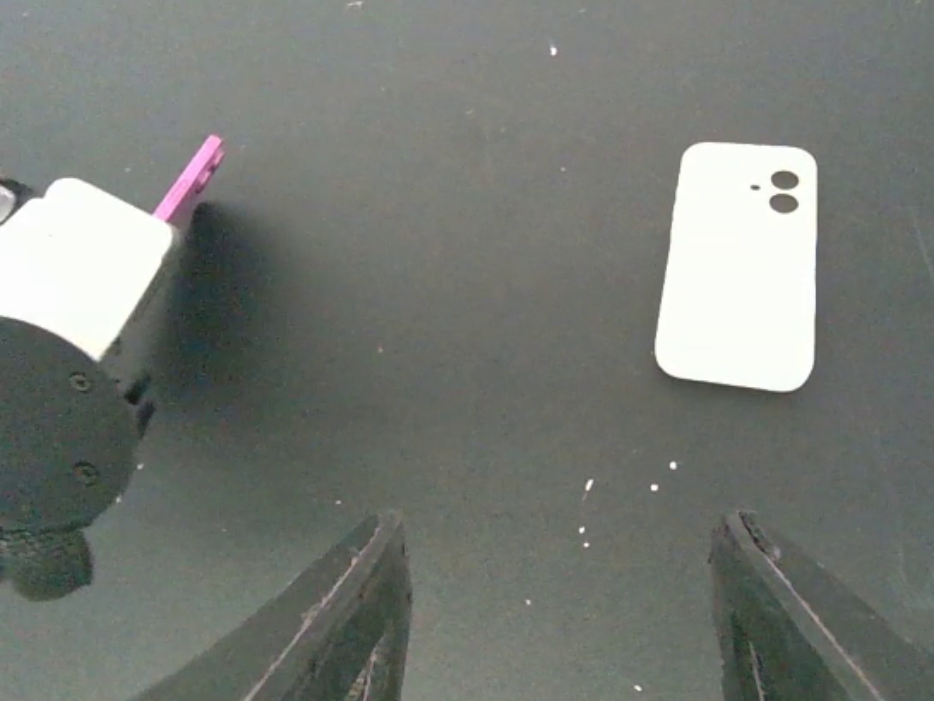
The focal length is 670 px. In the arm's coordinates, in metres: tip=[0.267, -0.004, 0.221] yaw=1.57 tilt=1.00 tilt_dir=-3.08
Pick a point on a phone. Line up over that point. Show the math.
Phone: at (737, 311)
Where the gripper would land: (609, 659)
Offset right in the image ≈ 0.073 m
Offset up in the image ≈ 0.160 m
Image right, in the arm's axes = (cos(yaw), sin(yaw)) = (cos(1.57), sin(1.57)) = (0.001, 1.000)
Image up, in the arm's axes = (-sin(yaw), cos(yaw)) = (-1.000, 0.001)
Move = offset right × image right + offset up × image up = 0.073 × (0.001, 1.000) + 0.160 × (-1.000, 0.001) = (-0.160, 0.073) m
New position = tip + move = (0.267, -0.004) + (-0.160, 0.073) = (0.107, 0.069) m
Distance to move = √((-0.160)² + 0.073²) = 0.176 m
Lined up already (within 0.02 m)? 0.176 ≥ 0.02, so no
